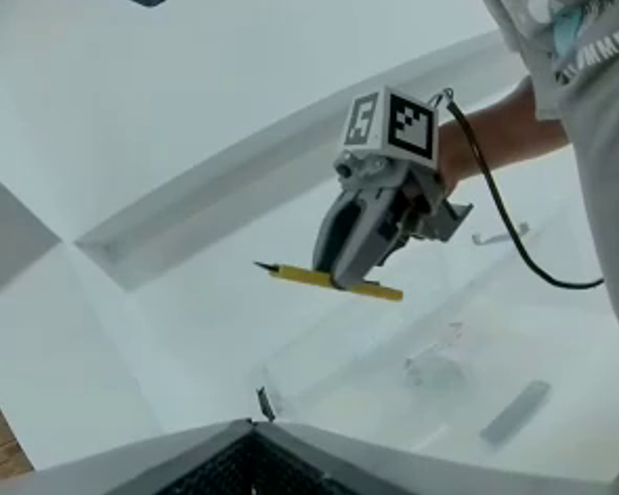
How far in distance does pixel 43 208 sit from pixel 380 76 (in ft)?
2.517

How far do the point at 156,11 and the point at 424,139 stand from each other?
65.2 cm

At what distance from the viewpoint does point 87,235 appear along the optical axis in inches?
21.28

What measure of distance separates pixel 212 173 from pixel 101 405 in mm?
555

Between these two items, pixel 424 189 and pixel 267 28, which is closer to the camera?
pixel 424 189

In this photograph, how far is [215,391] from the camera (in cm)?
65.6

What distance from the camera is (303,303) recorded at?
2.306 ft

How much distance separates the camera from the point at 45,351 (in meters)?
0.508

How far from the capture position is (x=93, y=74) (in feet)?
1.723

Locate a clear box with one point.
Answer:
[380,355]

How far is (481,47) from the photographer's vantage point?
2.544 ft

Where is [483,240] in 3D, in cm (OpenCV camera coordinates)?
(42.7, -2.1, 75.1)

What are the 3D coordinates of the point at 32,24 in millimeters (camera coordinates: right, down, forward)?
(-630, -557, 493)

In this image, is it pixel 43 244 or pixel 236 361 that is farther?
pixel 236 361

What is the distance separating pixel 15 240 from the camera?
1.533 ft

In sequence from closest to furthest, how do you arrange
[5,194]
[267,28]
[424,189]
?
[424,189]
[5,194]
[267,28]

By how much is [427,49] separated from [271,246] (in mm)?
584

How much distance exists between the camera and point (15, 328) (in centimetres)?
49.4
